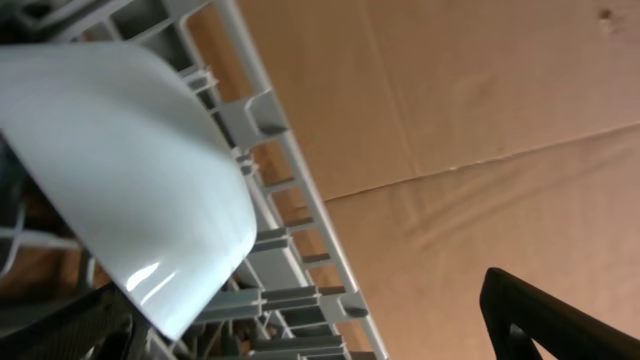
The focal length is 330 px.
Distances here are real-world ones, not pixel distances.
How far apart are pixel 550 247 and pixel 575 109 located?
180 mm

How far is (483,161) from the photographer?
1.232ft

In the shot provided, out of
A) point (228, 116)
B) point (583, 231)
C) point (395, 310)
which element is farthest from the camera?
point (395, 310)

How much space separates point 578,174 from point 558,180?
0.066 ft

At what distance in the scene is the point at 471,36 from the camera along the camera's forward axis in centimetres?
31.9

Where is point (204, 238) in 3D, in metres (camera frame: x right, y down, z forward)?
(-0.034, 0.018, 0.099)

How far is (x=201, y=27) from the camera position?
227 mm

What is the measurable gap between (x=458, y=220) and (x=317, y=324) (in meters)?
0.228

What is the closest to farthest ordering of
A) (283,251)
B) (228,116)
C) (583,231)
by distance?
(228,116) → (283,251) → (583,231)

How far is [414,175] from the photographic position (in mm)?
400

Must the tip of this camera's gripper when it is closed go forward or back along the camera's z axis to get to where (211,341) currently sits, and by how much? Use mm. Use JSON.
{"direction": "forward", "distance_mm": 125}

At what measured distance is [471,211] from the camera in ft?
1.340

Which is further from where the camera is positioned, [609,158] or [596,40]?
[609,158]

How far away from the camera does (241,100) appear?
223 mm

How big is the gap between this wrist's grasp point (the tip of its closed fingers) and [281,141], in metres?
0.152

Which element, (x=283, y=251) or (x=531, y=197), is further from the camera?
(x=531, y=197)

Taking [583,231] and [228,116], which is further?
[583,231]

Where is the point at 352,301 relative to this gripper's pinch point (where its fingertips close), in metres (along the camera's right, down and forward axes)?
(0.032, 0.076, 0.198)

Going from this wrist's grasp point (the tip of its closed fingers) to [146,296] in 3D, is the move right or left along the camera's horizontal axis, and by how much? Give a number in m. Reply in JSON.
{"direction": "left", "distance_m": 0.042}

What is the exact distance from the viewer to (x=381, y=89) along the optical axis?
0.359m

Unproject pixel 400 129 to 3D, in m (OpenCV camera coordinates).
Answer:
(0.097, -0.057, 0.376)

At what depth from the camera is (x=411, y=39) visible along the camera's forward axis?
33.0 cm

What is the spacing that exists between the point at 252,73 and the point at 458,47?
0.225m

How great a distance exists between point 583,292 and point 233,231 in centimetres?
52.0

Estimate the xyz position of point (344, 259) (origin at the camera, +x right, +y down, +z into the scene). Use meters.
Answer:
(0.023, 0.068, 0.274)

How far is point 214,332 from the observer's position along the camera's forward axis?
0.226 meters

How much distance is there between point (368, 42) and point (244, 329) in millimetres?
301
